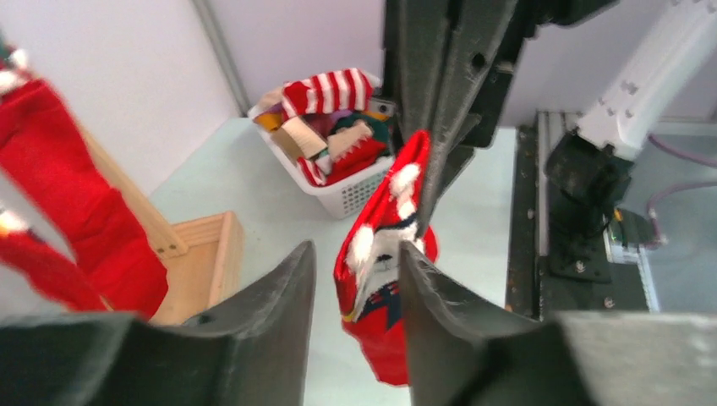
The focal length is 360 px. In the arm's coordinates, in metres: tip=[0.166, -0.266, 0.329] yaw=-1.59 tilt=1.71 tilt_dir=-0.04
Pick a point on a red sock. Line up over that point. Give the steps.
Red sock: at (384, 227)
Where the gripper would land: (356, 247)
Error right in the image ≈ 0.012 m
Error up in the image ≈ 0.004 m
Image right, in the arm's axes = (cos(yaw), sin(yaw)) = (cos(-1.59), sin(-1.59)) = (-0.019, -1.000)
Image up, in the arm's axes = (-sin(yaw), cos(yaw)) = (1.000, -0.019)
Move = error right * image right + error up * image up = 0.012 * (-0.019, -1.000) + 0.004 * (1.000, -0.019) = (0.004, -0.012) m
Goal = tip + move = (0.166, -0.266) + (0.004, -0.012) = (0.170, -0.278) m
Distance to move = sqrt(0.004^2 + (-0.012)^2) = 0.013 m
Lined up to begin with (within 0.02 m)? 0.013 < 0.02, so yes
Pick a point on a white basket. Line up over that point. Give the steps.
White basket: at (342, 196)
Where the gripper would land: (356, 247)
Error right in the image ≈ -0.069 m
Error up in the image ≈ 0.325 m
Image right, in the arm's axes = (cos(yaw), sin(yaw)) = (cos(-1.59), sin(-1.59)) = (-0.019, -1.000)
Image up, in the arm's axes = (-sin(yaw), cos(yaw)) = (1.000, -0.019)
Move = error right * image right + error up * image up = -0.069 * (-0.019, -1.000) + 0.325 * (1.000, -0.019) = (0.326, 0.063) m
Goal = tip + move = (0.166, -0.266) + (0.326, 0.063) = (0.492, -0.203) m
Distance to move = sqrt(0.326^2 + 0.063^2) = 0.332 m
Lined up to begin with (within 0.02 m)? 0.332 >= 0.02, so no
